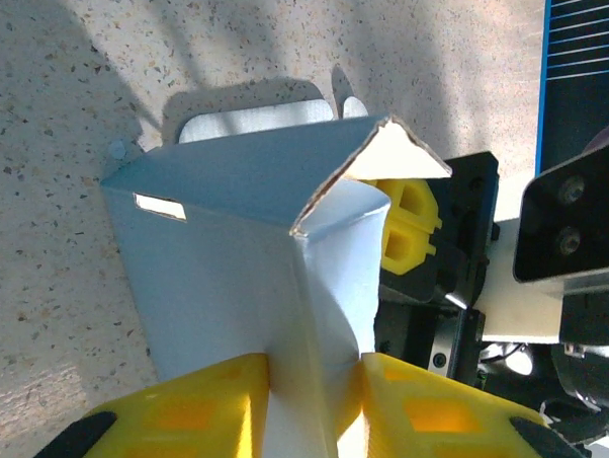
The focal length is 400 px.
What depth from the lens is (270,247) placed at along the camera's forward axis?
0.241 feet

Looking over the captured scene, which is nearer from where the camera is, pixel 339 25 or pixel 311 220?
pixel 311 220

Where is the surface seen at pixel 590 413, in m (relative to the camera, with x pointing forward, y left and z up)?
(0.217, -0.160, -0.103)

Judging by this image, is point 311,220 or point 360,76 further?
point 360,76

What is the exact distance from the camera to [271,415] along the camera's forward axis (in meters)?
0.097

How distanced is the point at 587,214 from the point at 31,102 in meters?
0.192

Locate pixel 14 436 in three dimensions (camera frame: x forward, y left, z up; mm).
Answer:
(151, 112, -80)

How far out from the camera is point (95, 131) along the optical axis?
0.525 feet

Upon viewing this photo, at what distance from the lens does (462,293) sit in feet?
0.492

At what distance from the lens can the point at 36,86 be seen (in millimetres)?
144

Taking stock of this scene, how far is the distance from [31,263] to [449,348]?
0.166 metres

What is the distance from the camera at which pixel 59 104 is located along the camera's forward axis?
0.150 meters

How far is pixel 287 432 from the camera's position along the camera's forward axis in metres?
0.092

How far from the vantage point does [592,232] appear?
0.114 meters

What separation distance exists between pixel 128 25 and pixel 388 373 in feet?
0.557

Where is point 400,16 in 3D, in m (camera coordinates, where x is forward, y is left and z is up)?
(0.309, -0.075, 0.167)

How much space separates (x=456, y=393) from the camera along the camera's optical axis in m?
0.069

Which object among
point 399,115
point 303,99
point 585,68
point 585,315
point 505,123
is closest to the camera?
point 585,315

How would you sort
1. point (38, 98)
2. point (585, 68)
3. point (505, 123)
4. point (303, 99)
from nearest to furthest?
point (38, 98) → point (303, 99) → point (505, 123) → point (585, 68)

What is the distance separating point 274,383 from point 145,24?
160 millimetres

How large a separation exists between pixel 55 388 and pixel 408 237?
15.4 cm

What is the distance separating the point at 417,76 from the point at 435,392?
32.1 cm

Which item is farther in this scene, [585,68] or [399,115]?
[585,68]
